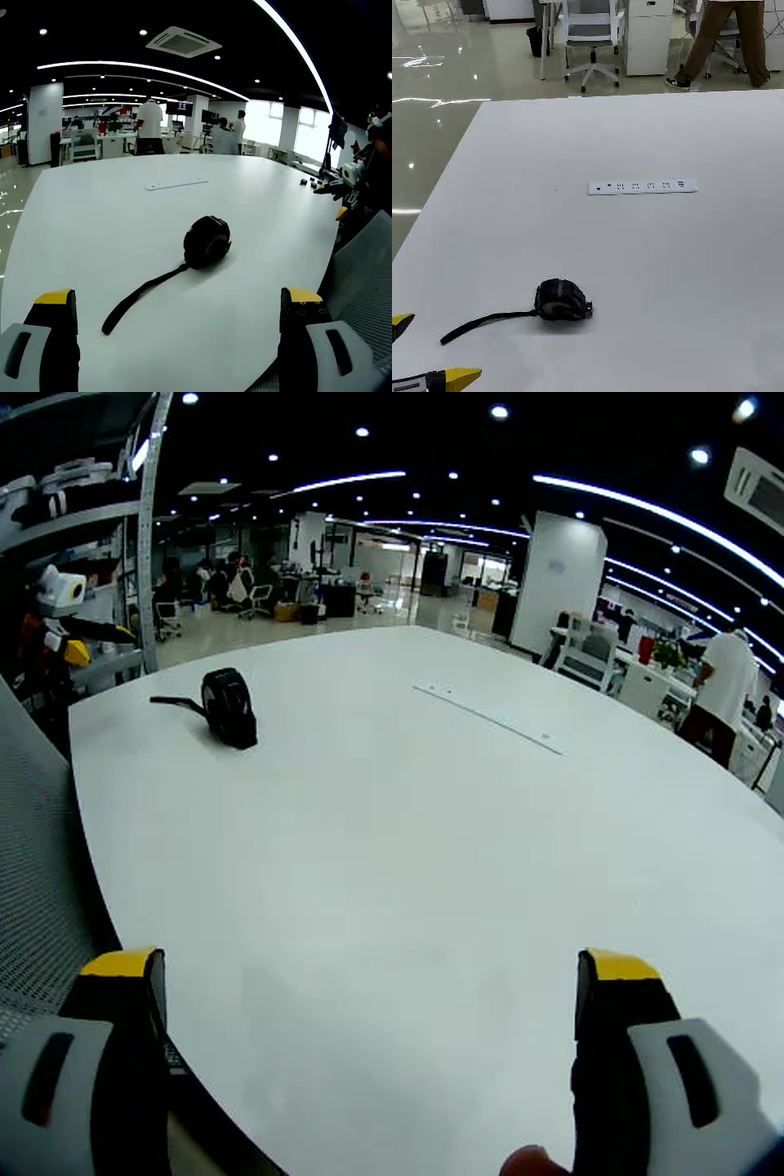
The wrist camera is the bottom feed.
[request] I'd like the distance from the camera to the tape measure seen at (228, 706). [metres]
[reply] 0.379 metres
[request] Is pixel (395, 1055) more remote from the camera than pixel (394, 532)?
[reply] no
[request] distance camera pixel (228, 634)
[metres]
[reply] 3.702 metres
